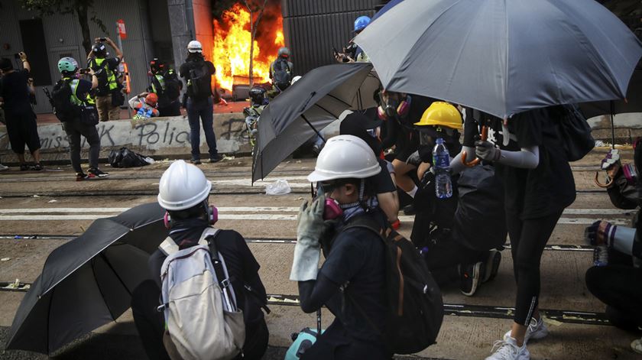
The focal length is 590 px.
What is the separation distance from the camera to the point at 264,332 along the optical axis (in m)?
3.40

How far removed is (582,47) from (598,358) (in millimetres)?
1887

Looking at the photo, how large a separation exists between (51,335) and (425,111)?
3374mm

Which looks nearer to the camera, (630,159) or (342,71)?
(342,71)

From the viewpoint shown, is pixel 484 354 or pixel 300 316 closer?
pixel 484 354

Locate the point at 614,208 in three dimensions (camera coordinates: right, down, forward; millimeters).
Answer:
(3155, 304, 6305)

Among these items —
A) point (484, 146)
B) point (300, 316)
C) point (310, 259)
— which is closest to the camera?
point (310, 259)

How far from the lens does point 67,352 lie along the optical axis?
4.21m

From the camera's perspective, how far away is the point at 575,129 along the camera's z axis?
3426 mm

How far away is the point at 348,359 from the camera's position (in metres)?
2.72

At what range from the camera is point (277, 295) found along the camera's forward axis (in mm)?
4793

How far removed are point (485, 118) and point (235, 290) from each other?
178 centimetres

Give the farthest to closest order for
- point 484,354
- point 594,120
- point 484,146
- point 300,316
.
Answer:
point 594,120, point 300,316, point 484,354, point 484,146

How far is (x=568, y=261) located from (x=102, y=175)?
7898 millimetres

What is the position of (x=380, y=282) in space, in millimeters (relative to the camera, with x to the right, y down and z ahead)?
(275, 469, 2688)

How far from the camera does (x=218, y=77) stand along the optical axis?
20.7 metres

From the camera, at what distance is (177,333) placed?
9.59 ft

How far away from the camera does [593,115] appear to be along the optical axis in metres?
4.09

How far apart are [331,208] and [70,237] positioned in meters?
5.15

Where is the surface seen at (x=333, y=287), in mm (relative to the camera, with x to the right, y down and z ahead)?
(56, 479, 2611)

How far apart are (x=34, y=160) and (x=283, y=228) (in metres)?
7.75

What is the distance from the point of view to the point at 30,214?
26.6 feet

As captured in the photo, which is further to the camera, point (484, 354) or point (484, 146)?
point (484, 354)
